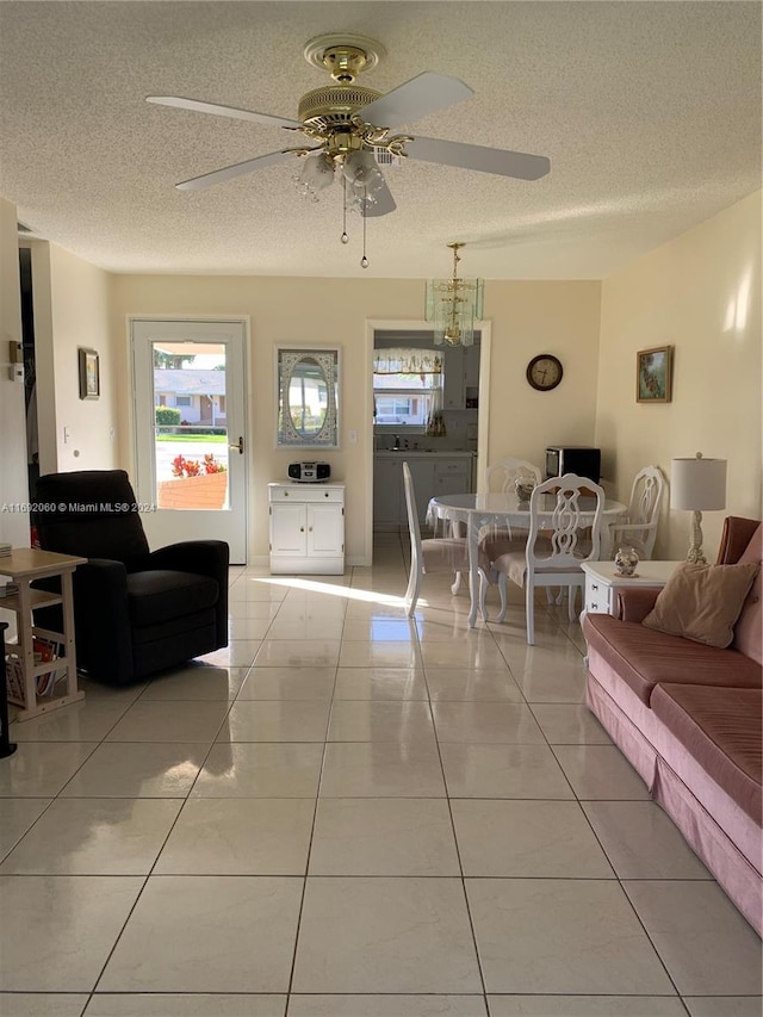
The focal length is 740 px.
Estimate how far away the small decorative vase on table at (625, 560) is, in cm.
358.6
